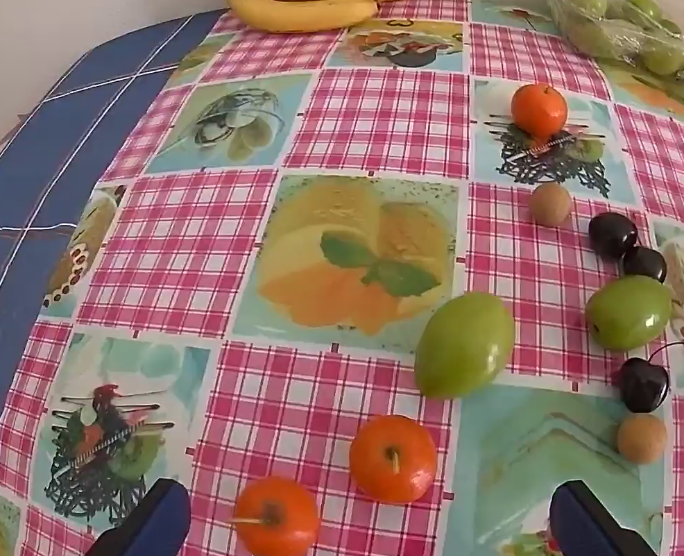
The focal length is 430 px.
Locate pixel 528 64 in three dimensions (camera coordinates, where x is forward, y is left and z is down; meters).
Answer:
(0.321, -0.158, -0.198)

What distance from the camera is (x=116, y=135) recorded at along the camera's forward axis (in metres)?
0.358

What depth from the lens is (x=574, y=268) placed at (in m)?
0.218

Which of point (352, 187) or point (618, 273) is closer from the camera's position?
point (618, 273)

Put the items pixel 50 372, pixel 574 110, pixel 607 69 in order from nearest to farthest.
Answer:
pixel 50 372 < pixel 574 110 < pixel 607 69

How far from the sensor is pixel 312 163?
0.283m

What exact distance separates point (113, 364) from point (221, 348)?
0.247ft

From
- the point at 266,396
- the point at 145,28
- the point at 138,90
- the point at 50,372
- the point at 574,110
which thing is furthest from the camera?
the point at 145,28

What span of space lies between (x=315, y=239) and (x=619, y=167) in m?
0.220

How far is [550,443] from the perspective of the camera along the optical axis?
6.76 inches

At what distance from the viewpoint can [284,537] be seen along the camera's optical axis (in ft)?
0.469

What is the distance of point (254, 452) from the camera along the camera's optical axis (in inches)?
7.49

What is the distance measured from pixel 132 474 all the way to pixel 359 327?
0.481 feet

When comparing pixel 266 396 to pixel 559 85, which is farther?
pixel 559 85

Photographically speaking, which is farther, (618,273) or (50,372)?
(50,372)

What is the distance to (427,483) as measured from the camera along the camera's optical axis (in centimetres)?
15.9

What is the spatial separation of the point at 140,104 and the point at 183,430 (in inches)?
13.38

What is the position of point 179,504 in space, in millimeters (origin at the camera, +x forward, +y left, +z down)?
(89, 41, 54)

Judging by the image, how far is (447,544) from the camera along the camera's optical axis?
6.13 inches

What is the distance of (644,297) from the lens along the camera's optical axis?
0.170 meters

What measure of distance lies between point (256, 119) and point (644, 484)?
1.166ft

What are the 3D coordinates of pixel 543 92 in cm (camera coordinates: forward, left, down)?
(25.3, -13.4, -13.5)

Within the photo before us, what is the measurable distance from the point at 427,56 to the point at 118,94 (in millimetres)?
332
